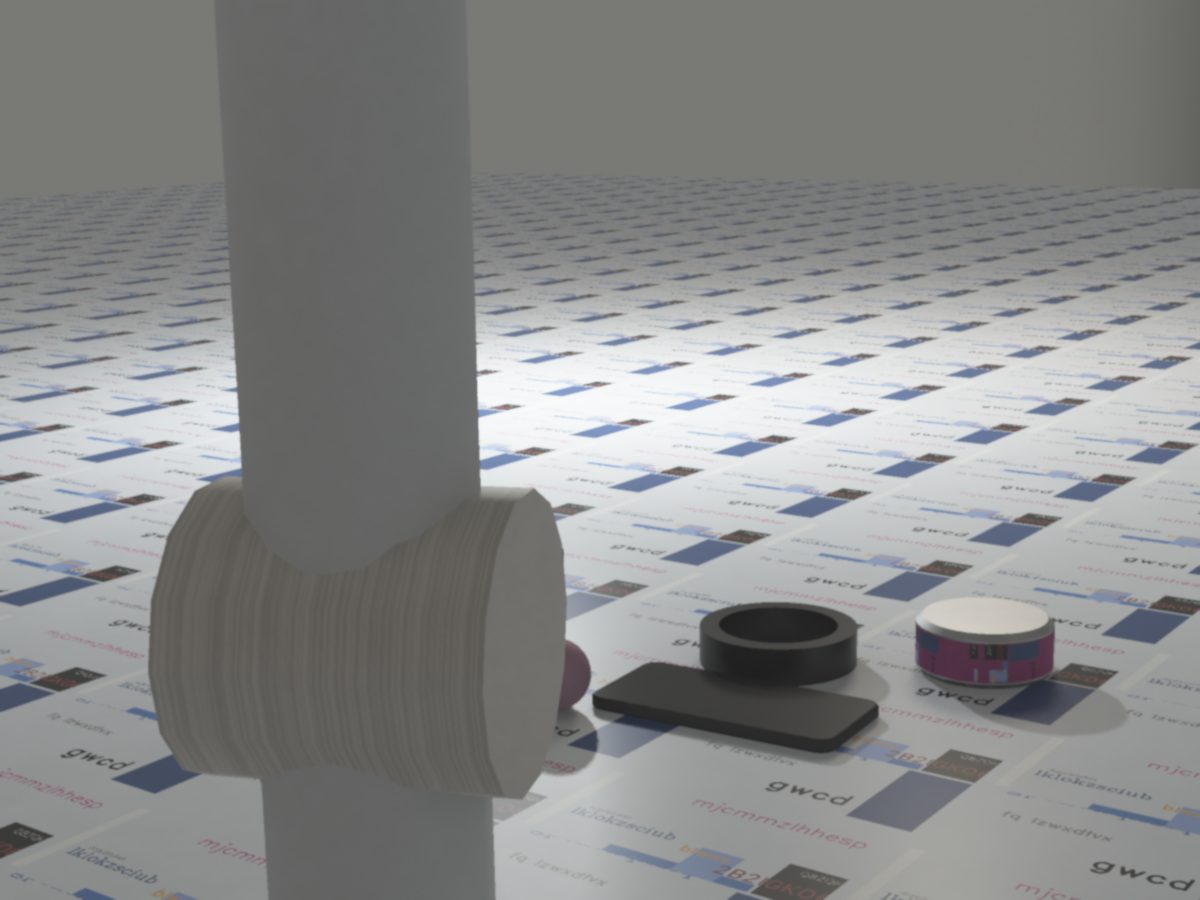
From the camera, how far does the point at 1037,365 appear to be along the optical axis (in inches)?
88.82

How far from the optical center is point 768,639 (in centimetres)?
118.3

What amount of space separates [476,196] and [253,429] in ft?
16.54

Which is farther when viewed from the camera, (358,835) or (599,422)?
(599,422)

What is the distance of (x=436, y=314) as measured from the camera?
59.5 cm

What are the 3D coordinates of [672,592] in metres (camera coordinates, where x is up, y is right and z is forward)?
(-0.103, 0.053, 1.301)

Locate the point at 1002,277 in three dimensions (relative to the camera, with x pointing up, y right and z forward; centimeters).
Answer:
(30.8, 71.9, 320.0)

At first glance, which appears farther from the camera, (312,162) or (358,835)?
(358,835)

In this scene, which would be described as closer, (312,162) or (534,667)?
(312,162)

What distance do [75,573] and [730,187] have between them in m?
4.59

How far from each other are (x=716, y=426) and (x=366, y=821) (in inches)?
51.67

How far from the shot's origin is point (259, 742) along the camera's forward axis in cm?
61.0

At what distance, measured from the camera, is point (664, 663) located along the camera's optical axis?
1119 millimetres

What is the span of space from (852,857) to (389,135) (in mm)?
452

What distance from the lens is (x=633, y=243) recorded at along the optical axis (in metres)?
3.96

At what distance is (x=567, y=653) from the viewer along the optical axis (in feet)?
3.44

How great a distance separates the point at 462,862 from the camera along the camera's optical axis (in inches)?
25.12
